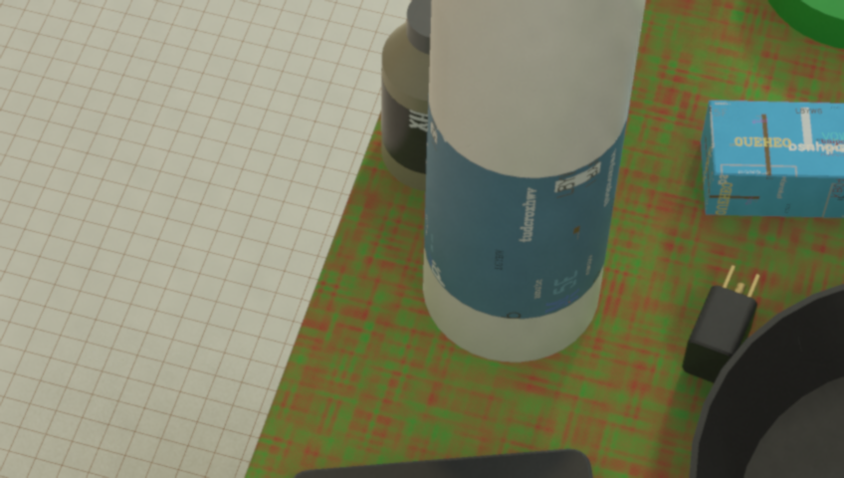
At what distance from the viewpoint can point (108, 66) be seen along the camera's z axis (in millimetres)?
2252

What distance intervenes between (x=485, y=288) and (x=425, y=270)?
5.6 cm

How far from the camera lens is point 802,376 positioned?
40.95 inches

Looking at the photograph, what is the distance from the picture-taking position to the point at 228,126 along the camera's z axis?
2212mm

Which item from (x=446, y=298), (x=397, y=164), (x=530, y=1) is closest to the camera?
(x=530, y=1)

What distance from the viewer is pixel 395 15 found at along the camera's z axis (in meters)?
2.296

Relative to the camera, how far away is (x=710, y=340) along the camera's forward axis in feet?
3.380

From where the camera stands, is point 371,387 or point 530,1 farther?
point 371,387

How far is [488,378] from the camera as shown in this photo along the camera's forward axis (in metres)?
1.052

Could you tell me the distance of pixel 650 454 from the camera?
1031 millimetres

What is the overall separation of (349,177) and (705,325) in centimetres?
116.7

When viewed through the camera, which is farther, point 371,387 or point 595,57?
point 371,387

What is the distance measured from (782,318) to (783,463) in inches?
2.71

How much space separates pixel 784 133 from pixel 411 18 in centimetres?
20.2

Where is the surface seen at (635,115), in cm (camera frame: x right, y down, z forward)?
(11.2, -6.5, 114.2)

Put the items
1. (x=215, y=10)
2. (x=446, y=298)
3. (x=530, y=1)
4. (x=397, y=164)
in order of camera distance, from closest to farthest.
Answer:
(x=530, y=1) < (x=446, y=298) < (x=397, y=164) < (x=215, y=10)

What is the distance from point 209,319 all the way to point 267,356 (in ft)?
0.229

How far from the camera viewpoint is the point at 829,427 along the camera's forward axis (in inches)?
40.77

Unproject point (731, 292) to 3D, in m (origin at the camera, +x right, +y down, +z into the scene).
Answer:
(0.149, 0.026, 1.045)

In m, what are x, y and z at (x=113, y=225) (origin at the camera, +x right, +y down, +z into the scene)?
(-0.304, -0.013, 2.142)

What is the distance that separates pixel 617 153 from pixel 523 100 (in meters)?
0.086

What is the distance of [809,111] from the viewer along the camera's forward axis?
1.100 metres

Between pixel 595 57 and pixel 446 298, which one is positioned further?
pixel 446 298
